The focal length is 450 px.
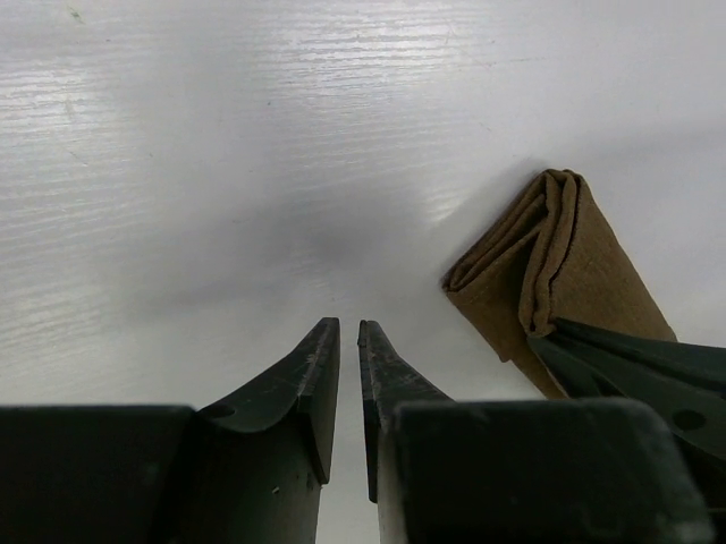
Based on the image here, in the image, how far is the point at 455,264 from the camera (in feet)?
0.725

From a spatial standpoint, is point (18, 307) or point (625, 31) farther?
point (625, 31)

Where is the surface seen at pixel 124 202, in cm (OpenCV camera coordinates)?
(-8.6, -2.7, 15.7)

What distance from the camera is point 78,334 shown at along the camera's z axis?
16.6 cm

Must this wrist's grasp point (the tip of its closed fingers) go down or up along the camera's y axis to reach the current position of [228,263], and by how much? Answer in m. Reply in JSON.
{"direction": "up", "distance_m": 0.022}

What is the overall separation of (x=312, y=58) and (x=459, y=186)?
0.283 ft

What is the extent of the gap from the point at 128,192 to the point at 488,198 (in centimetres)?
15.5

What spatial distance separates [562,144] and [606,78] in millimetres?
39

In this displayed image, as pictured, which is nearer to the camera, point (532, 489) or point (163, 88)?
point (532, 489)

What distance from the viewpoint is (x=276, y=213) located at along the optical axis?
7.05 inches

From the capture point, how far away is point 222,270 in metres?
0.179

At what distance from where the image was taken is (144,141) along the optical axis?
153mm

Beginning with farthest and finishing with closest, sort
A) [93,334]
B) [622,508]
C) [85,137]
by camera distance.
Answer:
[93,334]
[85,137]
[622,508]

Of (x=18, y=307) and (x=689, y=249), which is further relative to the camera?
(x=689, y=249)

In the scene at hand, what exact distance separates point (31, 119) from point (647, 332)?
289 mm

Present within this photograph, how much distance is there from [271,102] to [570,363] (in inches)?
6.08

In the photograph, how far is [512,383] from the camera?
268mm

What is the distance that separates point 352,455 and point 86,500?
22.5 centimetres

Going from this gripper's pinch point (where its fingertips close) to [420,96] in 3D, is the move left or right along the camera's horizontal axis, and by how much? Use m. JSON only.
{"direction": "right", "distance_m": 0.029}

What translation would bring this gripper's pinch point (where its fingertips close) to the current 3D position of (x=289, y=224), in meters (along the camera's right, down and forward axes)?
(-0.026, -0.038, 0.033)

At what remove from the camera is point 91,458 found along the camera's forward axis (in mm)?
32

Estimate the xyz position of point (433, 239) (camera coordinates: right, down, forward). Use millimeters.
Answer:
(32, -18, 212)

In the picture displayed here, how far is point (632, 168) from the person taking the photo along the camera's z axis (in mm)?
245

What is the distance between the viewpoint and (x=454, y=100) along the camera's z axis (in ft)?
0.629

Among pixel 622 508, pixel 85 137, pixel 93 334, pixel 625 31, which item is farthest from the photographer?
pixel 625 31

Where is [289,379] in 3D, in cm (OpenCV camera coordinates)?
(-1.6, 2.1, 9.2)

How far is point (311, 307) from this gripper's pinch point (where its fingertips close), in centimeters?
5.3
